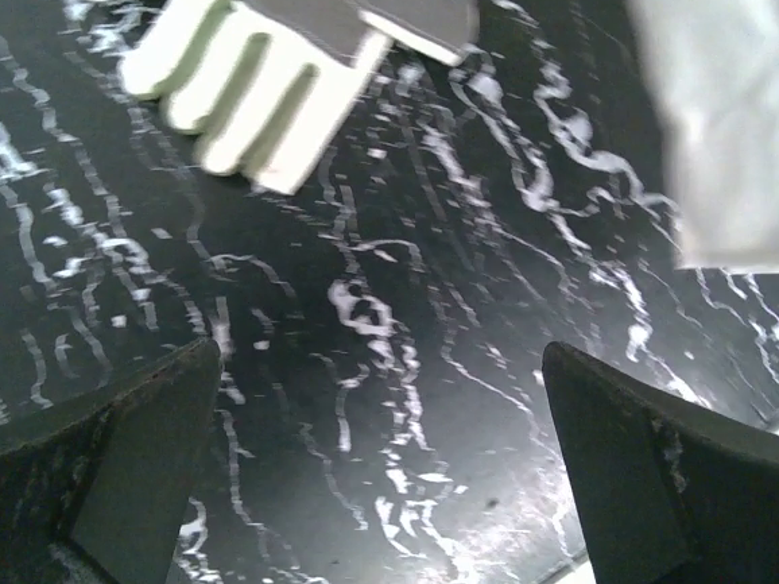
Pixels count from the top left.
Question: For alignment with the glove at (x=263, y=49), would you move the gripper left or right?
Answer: left

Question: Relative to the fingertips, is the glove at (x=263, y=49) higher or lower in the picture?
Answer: higher

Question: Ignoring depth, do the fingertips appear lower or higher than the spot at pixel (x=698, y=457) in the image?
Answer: higher

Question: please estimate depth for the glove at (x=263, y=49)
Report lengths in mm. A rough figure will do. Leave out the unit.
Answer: 324

